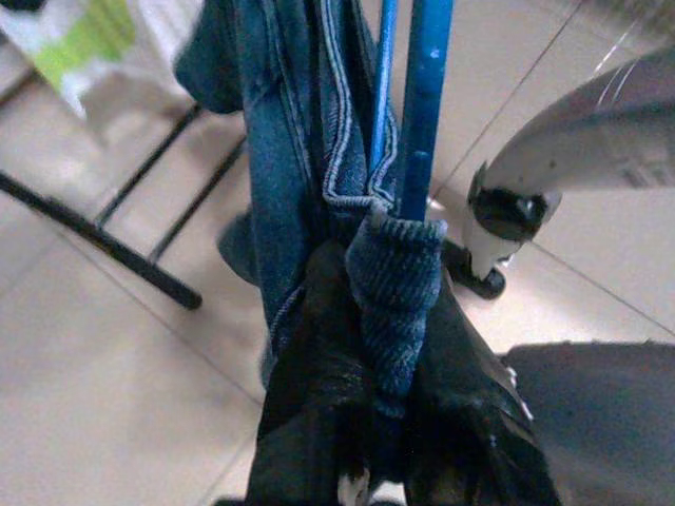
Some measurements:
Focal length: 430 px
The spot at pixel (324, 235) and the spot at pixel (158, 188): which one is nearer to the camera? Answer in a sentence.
Of the spot at pixel (324, 235) and the spot at pixel (158, 188), nearest the camera position is the spot at pixel (324, 235).

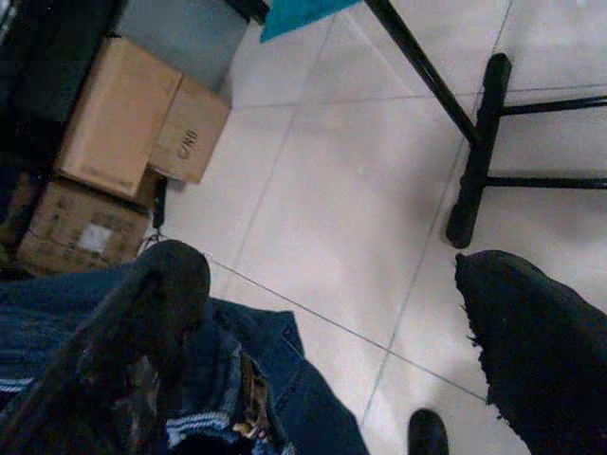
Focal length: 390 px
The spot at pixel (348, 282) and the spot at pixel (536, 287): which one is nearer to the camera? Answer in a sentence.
Of the spot at pixel (348, 282) and the spot at pixel (536, 287), nearest the camera position is the spot at pixel (536, 287).

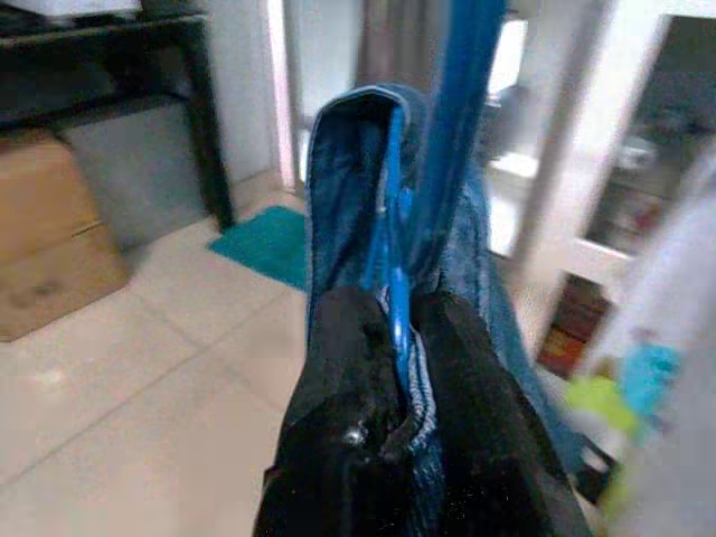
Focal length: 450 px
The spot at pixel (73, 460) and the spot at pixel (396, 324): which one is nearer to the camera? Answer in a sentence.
Of the spot at pixel (73, 460) and the spot at pixel (396, 324), nearest the camera position is the spot at pixel (396, 324).

